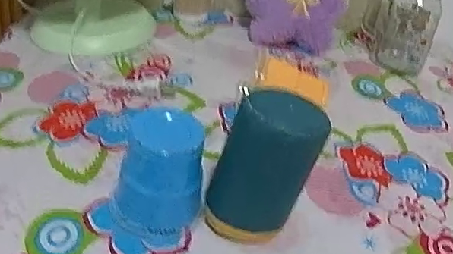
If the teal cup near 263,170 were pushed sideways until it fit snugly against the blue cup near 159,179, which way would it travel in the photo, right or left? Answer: left
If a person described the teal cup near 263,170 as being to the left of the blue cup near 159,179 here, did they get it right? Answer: no
